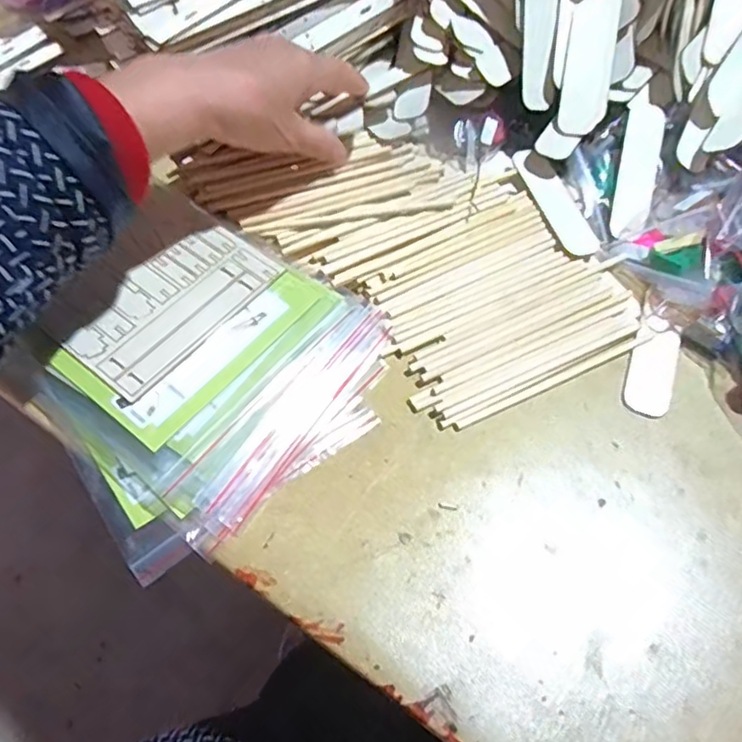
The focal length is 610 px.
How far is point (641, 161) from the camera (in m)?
0.451
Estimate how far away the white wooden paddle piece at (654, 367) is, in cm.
39.5
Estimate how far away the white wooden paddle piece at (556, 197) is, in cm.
45.4
